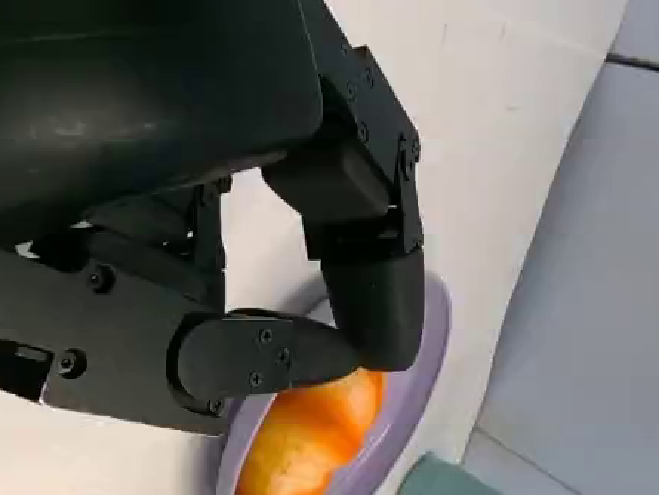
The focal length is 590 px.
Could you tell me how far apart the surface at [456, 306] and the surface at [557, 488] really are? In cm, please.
It's about 25.1 centimetres.
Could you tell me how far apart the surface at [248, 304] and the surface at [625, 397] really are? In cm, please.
It's about 41.5 centimetres.
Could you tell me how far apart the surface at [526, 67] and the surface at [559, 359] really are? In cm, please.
It's about 29.6 centimetres.
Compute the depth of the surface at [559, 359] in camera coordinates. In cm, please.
Roughly 56.4 centimetres from the viewpoint.
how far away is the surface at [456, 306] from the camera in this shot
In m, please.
It's roughly 0.481 metres from the lens.
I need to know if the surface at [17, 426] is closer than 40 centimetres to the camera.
yep
